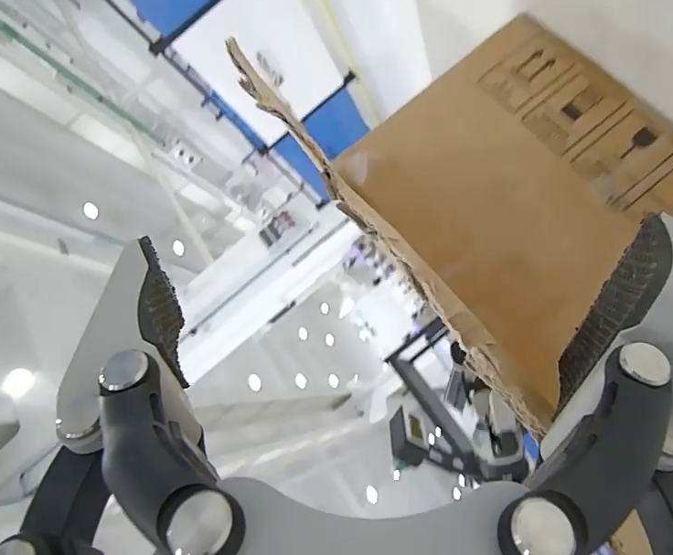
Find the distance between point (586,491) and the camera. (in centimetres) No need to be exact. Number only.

6

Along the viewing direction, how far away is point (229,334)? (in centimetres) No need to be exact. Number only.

438

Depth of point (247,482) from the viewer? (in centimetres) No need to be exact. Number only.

7

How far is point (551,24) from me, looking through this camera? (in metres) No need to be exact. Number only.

0.22

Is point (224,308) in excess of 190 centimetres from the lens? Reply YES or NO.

YES

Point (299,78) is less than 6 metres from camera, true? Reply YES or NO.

YES

